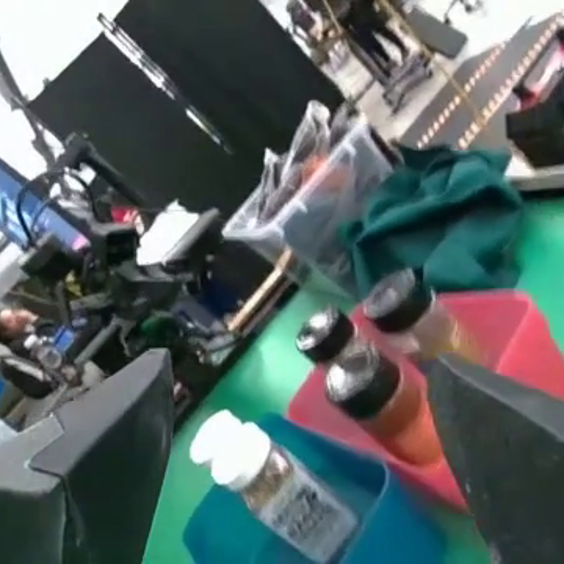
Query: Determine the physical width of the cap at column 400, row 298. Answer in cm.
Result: Close to 4.2 centimetres.
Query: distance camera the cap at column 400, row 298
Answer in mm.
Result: Roughly 337 millimetres.
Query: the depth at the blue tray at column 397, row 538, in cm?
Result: I'd say 28.8 centimetres.
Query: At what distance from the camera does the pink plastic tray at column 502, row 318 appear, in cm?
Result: Around 32.9 centimetres.
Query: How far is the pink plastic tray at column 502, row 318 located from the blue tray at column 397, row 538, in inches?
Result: The distance is about 6.0 inches.
